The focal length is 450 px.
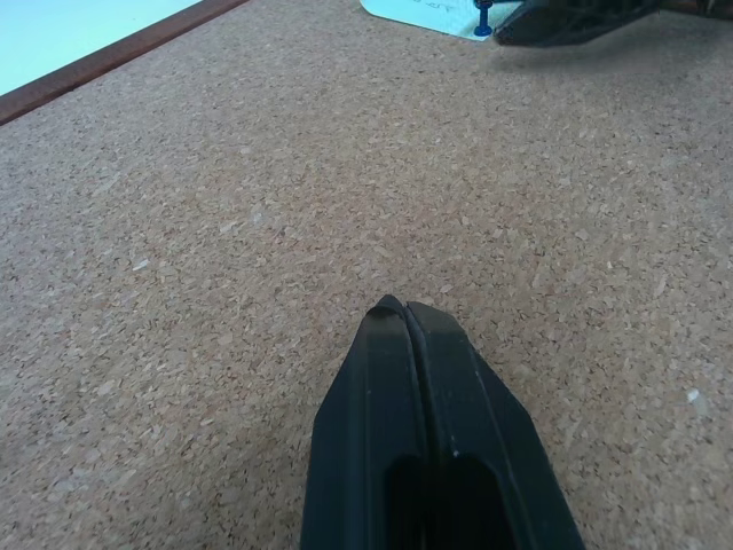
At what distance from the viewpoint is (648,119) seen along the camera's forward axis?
15.2 cm

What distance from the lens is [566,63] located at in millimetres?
177

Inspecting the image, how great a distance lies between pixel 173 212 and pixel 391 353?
0.09 meters

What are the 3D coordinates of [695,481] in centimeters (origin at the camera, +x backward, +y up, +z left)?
(-8.5, -3.8, -6.2)

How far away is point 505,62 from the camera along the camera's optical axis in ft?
0.59

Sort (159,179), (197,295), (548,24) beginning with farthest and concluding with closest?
(548,24), (159,179), (197,295)

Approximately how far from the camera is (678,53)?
0.18 metres

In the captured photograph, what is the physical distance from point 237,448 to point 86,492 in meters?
0.03

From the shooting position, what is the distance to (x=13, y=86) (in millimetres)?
204

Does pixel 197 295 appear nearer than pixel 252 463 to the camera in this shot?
No

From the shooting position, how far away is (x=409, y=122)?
15.8 centimetres

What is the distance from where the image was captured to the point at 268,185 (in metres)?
0.14

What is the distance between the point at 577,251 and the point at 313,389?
77 mm

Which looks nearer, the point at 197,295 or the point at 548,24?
the point at 197,295

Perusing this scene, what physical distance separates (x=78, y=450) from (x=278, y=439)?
4.3 cm

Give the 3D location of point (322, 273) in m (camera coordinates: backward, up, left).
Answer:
(-0.119, 0.002, 0.012)

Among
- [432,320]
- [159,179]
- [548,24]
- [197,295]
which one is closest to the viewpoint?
[432,320]

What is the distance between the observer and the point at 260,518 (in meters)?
0.09

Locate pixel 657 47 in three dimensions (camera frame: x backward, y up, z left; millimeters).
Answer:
(-181, 96, -118)

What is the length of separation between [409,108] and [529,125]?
0.139ft

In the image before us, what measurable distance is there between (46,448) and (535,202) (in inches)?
5.34

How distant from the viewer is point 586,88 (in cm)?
16.6

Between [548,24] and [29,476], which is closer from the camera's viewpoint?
[29,476]
